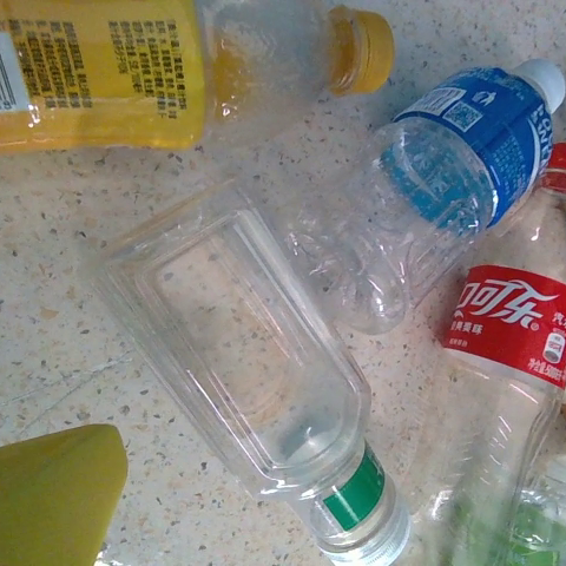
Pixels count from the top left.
[request] If the robot picked up the blue-labelled bottle at (439, 176), which way would it have to carry it in the image to reach the yellow-labelled bottle at (66, 73), down or up?
[reply] Up.
[request] Which way across the photo must the blue-labelled bottle at (439, 176) be dragged so that it reaches the yellow-labelled bottle at (66, 73)? Answer right or left.
[reply] Left.
[request] To get to the blue-labelled bottle at (439, 176), which way along the depth axis does the yellow-labelled bottle at (66, 73) move, closer to the camera or farther from it?
[reply] Farther.
